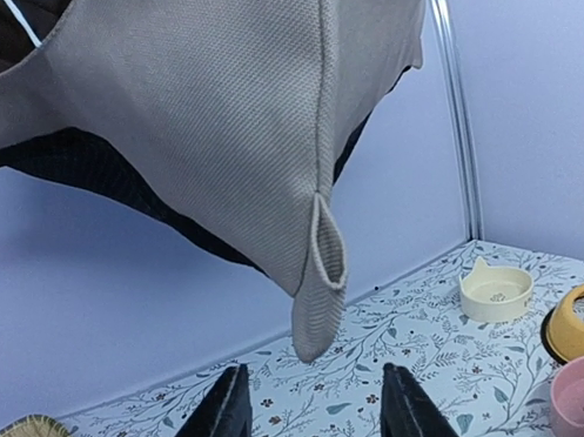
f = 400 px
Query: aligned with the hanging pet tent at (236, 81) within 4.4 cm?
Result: No.
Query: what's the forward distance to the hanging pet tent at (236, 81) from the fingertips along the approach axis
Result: 2.4 cm.
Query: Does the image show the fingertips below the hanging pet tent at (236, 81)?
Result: Yes.
